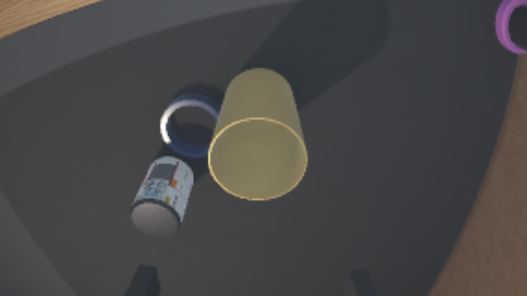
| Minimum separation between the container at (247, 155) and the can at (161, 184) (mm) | 105 |
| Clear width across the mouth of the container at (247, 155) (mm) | 91 |
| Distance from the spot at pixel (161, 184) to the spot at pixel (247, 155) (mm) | 129 |
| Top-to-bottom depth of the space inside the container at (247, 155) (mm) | 149 |
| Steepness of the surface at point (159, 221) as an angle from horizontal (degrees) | 0 |
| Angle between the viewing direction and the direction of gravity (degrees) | 31 |
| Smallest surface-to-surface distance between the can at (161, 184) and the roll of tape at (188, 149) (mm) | 22 |
